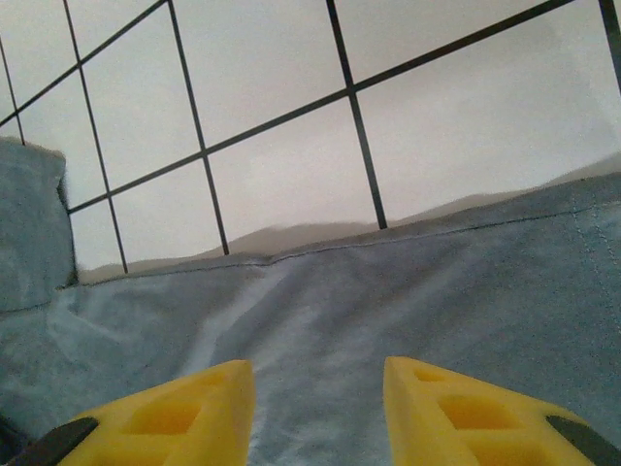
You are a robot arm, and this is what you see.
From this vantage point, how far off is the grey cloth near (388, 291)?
18.5 cm.

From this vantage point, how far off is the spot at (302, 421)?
21.7 cm.

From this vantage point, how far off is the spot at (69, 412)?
33.3 cm.

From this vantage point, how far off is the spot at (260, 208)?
21.7 cm.

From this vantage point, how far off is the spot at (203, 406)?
6.8 cm.

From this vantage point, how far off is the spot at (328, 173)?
19.5 cm.

